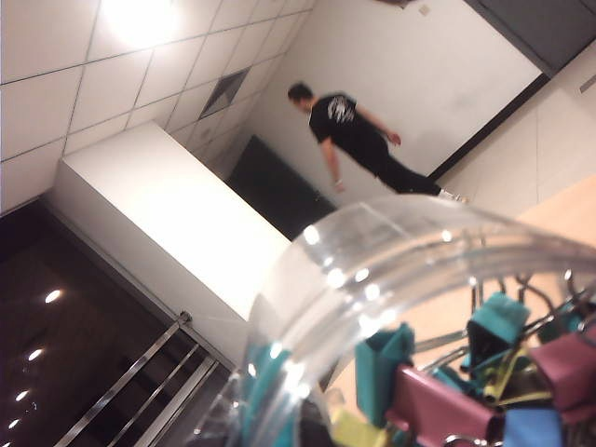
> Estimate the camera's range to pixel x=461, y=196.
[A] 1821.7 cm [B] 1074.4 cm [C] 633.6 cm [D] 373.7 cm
[D]
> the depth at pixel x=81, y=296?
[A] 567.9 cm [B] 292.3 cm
[B]
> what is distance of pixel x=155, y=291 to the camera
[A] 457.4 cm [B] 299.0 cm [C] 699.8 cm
[B]
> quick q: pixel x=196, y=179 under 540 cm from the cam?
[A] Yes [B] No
[A]
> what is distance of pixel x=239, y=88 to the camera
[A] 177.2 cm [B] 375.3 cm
[B]
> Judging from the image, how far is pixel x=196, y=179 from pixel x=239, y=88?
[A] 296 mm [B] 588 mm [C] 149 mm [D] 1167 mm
[D]
